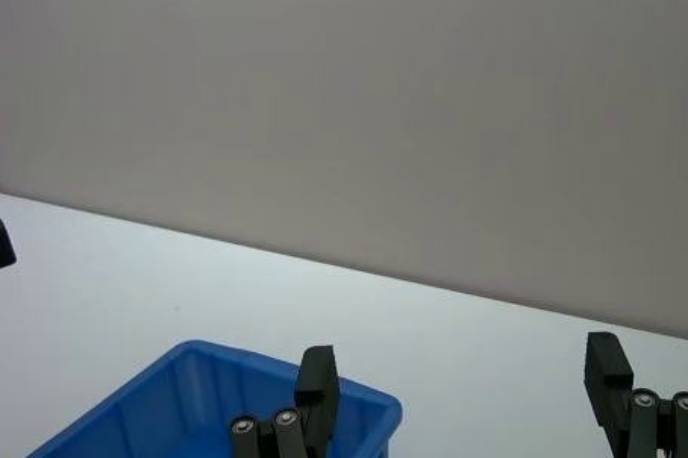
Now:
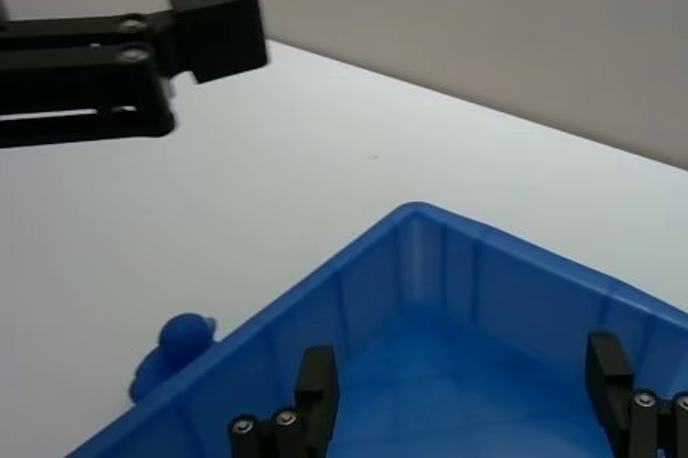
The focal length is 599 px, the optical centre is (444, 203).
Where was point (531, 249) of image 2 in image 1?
[278, 366]
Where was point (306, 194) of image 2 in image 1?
[110, 350]
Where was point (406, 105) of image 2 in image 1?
[210, 262]
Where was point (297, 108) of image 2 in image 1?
[107, 274]
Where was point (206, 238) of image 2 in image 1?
[7, 402]
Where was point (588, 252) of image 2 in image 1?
[352, 366]
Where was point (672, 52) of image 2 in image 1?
[412, 202]
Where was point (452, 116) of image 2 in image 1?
[250, 267]
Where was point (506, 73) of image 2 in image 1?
[295, 227]
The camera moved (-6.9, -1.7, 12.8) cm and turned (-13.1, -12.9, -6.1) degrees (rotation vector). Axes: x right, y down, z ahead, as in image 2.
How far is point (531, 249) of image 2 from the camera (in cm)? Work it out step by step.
In image 1: (278, 366)
Lens distortion: small
With the camera's turn undone = (278, 366) rotated by (13.1, 12.9, 6.1) degrees = (412, 211)
Disparity in x = 412 - 531 = -119 px
Pixels from centre = 412 - 444 = -32 px
Depth = (focal length * move right - pixels from centre * move ahead) / disparity = (599 * (-6.9) - (-32) * 12.8) / (-119) = (-4133.1 - (-409.6)) / (-119) = -3723.5 / (-119) = 31.3 cm
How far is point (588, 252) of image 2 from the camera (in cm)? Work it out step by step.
In image 1: (352, 366)
Lens distortion: small
With the camera's turn undone = (352, 366) rotated by (13.1, 12.9, 6.1) degrees = (480, 221)
Disparity in x = 480 - 588 = -108 px
Pixels from centre = 480 - 444 = 36 px
Depth = (focal length * move right - pixels from centre * move ahead) / disparity = (599 * (-6.9) - 36 * 12.8) / (-108) = (-4133.1 - 460.8) / (-108) = -4593.9 / (-108) = 42.5 cm
